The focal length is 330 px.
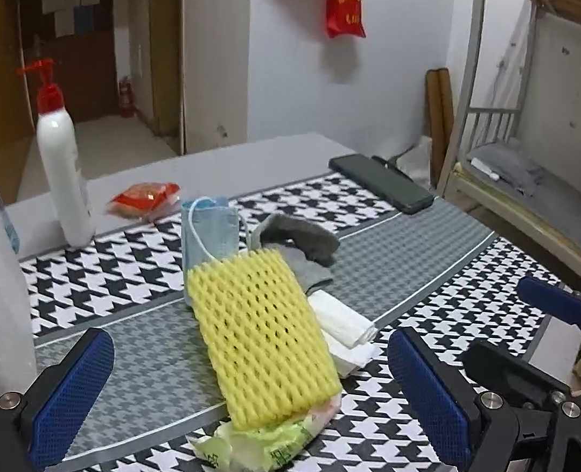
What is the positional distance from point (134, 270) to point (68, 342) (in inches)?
3.89

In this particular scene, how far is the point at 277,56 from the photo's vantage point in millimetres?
1279

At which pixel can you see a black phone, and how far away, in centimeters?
(382, 184), 46.4 centimeters

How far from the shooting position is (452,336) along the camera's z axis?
10.39 inches

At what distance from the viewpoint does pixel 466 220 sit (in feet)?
1.420

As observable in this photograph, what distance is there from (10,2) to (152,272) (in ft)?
11.039

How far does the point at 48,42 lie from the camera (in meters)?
2.308

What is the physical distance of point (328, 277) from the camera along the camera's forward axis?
0.268 meters

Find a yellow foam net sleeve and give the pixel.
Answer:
(264, 338)

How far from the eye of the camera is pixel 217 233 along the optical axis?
0.228 metres

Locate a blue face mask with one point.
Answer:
(210, 230)

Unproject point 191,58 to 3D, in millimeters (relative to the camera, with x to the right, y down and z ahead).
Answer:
(-543, -1027, 1658)

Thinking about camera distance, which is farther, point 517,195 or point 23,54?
point 23,54

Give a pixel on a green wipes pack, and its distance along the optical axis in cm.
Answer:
[261, 445], 14.8 cm

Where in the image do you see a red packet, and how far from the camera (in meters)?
(142,198), 0.359 meters

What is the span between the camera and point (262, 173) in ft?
1.584

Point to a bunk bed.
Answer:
(578, 210)

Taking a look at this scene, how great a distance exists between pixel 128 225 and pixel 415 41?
206.1 centimetres

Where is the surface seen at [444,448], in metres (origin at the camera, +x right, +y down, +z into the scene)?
(0.045, 0.059, 0.072)

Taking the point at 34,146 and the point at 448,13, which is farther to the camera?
the point at 34,146

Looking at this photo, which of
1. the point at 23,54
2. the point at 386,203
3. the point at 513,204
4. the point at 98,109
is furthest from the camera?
the point at 98,109

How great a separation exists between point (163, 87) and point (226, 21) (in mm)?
1444

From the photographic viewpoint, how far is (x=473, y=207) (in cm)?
180.9
